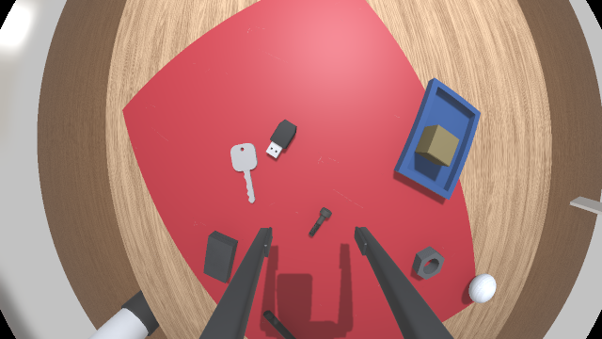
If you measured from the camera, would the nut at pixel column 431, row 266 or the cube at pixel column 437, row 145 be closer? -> the cube
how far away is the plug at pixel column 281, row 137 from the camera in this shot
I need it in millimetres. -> roughly 189 mm
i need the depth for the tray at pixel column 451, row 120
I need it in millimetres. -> roughly 174 mm
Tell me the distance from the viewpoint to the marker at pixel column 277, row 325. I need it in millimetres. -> roughly 215 mm
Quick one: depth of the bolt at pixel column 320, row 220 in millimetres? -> roughly 194 mm
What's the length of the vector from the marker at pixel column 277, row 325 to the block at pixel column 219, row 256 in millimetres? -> roughly 123 mm
